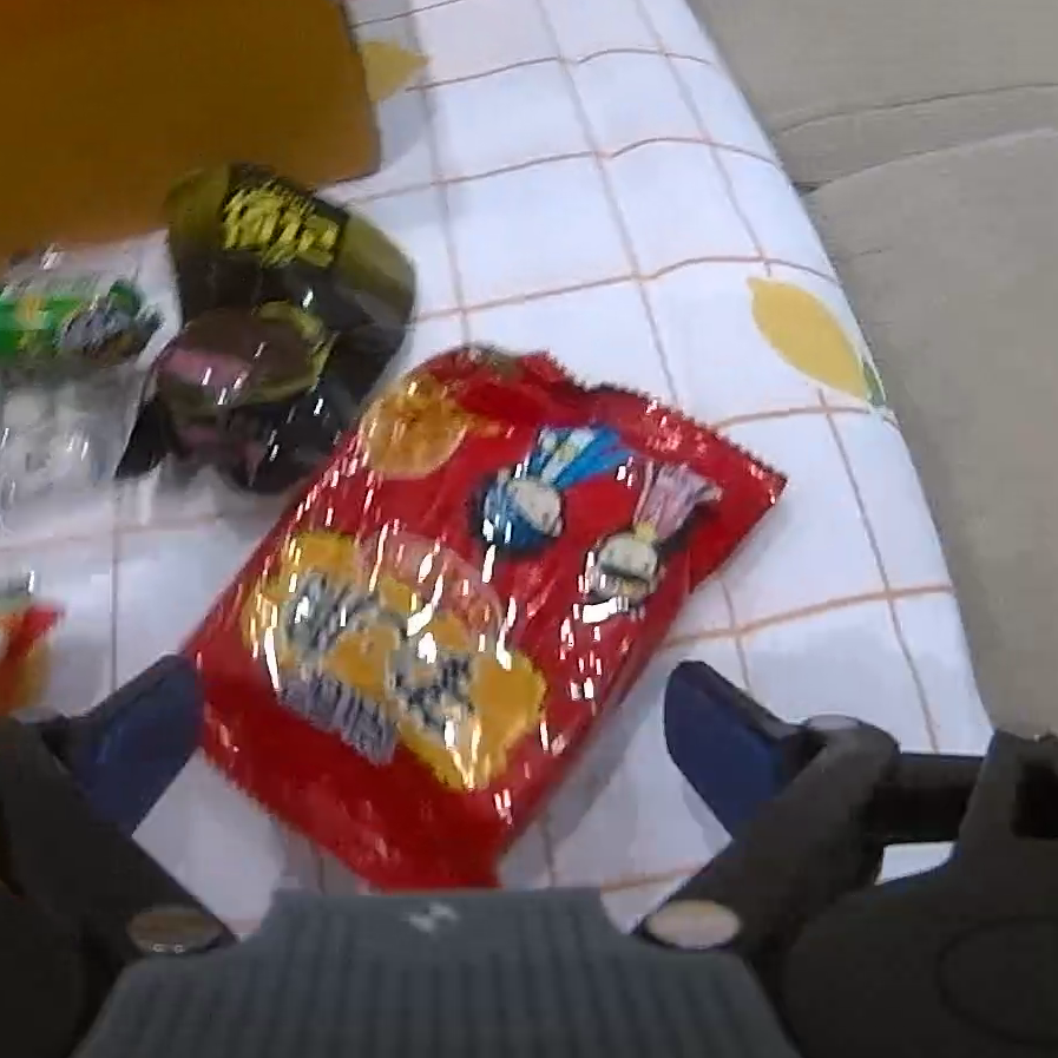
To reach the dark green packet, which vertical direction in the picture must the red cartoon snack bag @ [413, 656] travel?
up
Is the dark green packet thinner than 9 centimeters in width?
Yes
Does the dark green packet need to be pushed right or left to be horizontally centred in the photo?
right
